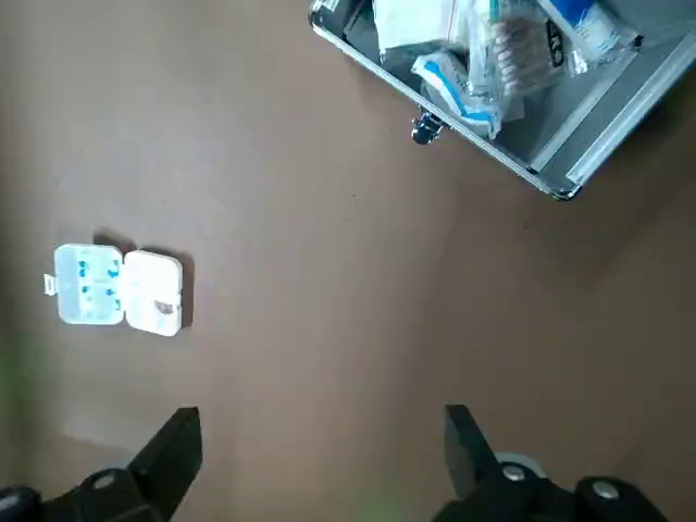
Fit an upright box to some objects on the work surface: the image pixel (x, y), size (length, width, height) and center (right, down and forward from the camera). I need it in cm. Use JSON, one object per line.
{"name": "small white plastic case", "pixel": [92, 284], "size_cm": [21.4, 10.9, 3.2], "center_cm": [-32.0, 3.3, 55.3]}

